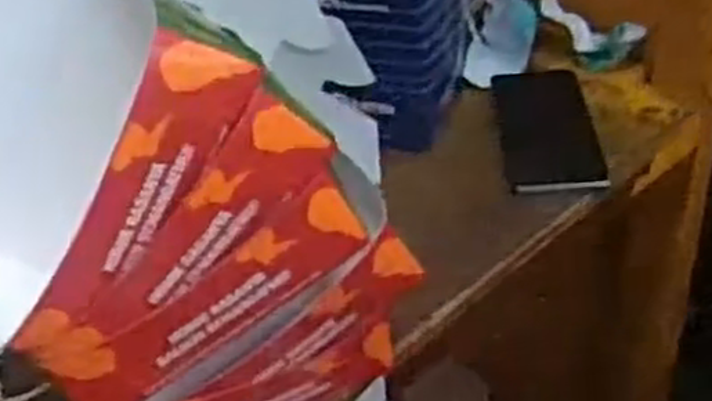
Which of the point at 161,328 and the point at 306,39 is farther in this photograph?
the point at 306,39

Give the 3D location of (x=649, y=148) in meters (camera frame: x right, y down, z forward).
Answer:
(0.237, -0.042, 0.859)

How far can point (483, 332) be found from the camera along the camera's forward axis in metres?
1.295

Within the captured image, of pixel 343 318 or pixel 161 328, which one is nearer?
pixel 161 328

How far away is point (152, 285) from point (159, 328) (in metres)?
0.026

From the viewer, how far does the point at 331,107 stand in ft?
2.127

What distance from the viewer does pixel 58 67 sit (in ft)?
1.863

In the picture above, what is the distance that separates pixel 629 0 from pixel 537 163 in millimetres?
173

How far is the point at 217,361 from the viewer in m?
0.559

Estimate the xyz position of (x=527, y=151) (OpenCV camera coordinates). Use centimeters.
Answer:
(13.8, -4.0, 85.5)

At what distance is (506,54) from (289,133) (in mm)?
469

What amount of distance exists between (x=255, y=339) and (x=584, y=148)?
37.5 cm

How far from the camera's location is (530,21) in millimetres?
922

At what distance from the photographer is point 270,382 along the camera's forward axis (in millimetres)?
596

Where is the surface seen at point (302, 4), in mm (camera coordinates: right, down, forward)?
(-31, -112, 598)

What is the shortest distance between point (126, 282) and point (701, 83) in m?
0.554

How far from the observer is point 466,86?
0.912 m

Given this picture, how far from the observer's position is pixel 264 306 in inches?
21.70

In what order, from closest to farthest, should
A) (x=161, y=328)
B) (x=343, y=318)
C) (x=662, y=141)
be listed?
1. (x=161, y=328)
2. (x=343, y=318)
3. (x=662, y=141)

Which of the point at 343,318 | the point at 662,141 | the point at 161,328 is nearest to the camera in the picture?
the point at 161,328

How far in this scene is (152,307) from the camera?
1.676ft

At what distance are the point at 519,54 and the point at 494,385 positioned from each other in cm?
50.1

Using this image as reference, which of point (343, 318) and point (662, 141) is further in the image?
point (662, 141)
